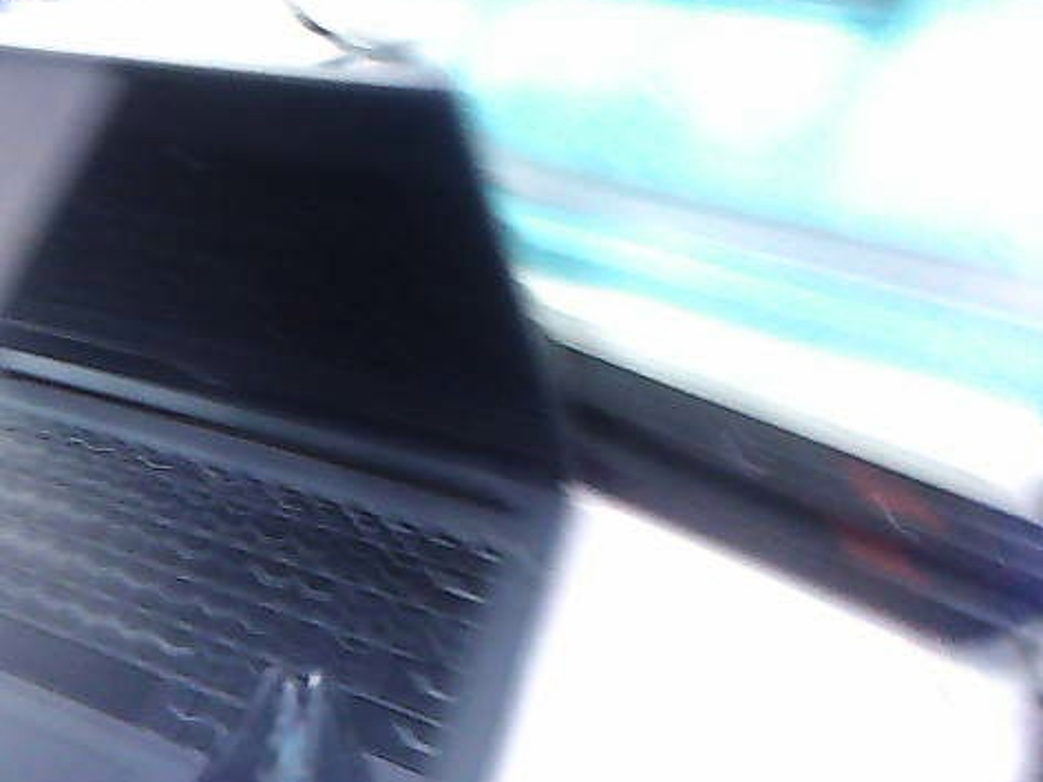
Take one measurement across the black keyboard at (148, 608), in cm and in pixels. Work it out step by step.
Actual size ~ 10.7 cm
Opposite edges: (115, 717), (194, 460)
Size in the image = sqrt((194 - 115)**2 + (717 - 460)**2) = 269 px
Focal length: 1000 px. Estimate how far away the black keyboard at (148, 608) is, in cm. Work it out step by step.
Depth = focal length * actual size / size in the image = 1000 * 10.7 / 269 = 39.8 cm
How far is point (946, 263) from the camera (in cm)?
31.4
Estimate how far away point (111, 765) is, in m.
0.37
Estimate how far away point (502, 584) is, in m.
0.38
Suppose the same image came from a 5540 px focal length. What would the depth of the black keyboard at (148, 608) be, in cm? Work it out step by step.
Depth = focal length * actual size / size in the image = 5540 * 10.7 / 269 = 220.4 cm
